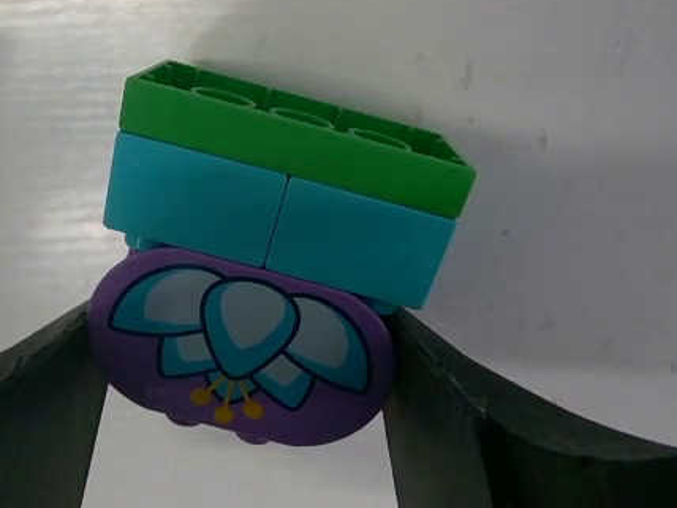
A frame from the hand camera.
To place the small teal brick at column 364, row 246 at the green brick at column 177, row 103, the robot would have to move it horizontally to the left in the image.
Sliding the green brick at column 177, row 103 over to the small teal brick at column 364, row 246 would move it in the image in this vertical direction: down.
